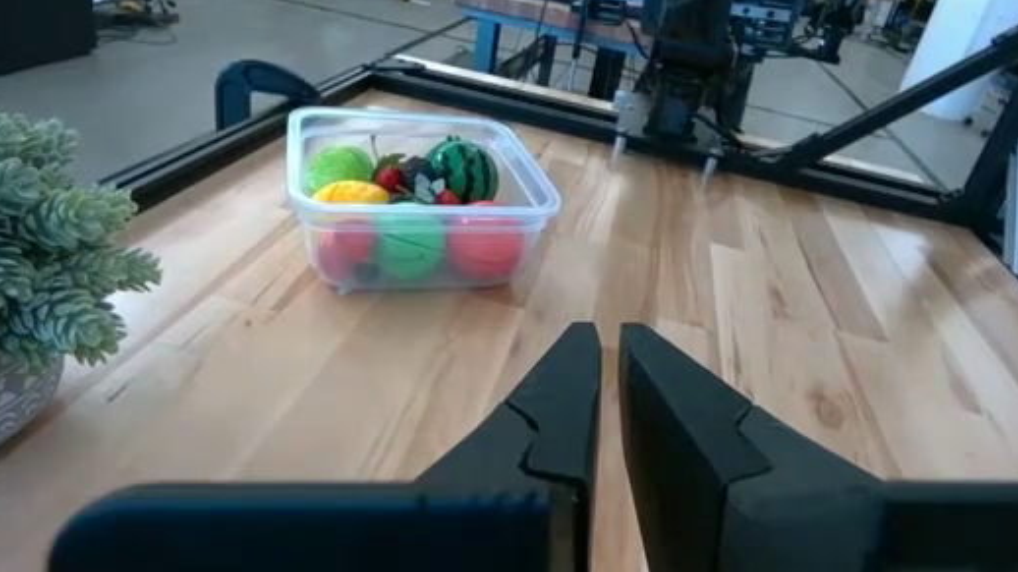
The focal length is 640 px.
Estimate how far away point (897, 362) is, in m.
0.448
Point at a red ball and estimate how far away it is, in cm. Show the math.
Pixel: (484, 248)
Endpoints: (449, 249), (525, 249)
Apparent size = 525 − 449 = 76 px
Physical size ≈ 5.0 cm
Depth = focal length × physical size ÷ apparent size = 640 × 5.0 ÷ 76 = 42.1 cm
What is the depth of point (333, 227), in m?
0.363
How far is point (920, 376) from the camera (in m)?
0.438
